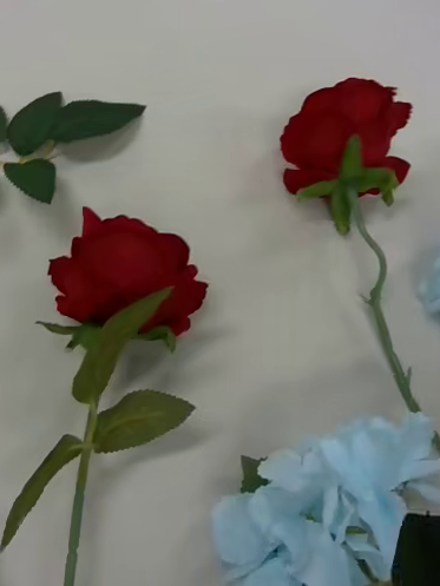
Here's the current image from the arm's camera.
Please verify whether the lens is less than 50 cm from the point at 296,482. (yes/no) Yes.
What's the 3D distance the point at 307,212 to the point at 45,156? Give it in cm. The distance is about 19.5 cm.
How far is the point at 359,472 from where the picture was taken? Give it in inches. Approximately 9.4 in.
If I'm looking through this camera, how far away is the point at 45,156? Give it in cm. I'd estimate 32.3 cm.
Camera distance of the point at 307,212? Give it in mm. Roughly 352 mm from the viewpoint.
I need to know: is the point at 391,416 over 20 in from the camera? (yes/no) No.
